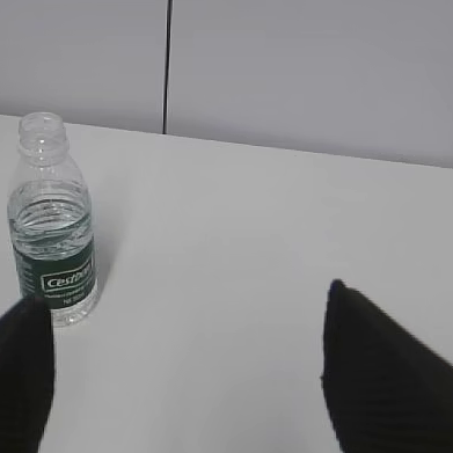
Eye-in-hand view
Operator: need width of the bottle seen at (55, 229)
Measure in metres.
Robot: 0.059 metres
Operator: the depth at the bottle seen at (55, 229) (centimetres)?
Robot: 40.2 centimetres
